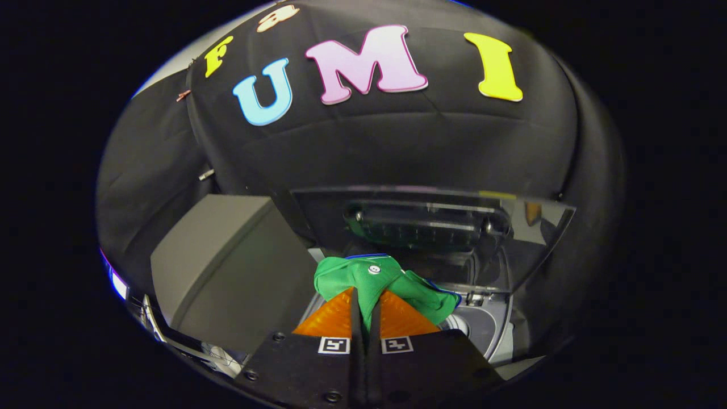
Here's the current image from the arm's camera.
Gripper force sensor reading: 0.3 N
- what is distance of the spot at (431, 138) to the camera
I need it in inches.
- 24.0 inches
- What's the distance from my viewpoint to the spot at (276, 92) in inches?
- 23.6 inches
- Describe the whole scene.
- A gripper with orange fingers is holding a piece of green fabric above a grey appliance-like object with a dark see-through panel. Behind it hangs a black cloth backdrop decorated with large colourful letters. The fisheye view is dark around the edges.
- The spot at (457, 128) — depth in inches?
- 21.5 inches
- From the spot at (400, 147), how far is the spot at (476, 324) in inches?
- 27.2 inches
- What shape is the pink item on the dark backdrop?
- It is shaped like a capital letter M.
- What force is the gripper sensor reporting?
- 0.3 N
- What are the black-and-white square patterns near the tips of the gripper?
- Printed fiducial markers
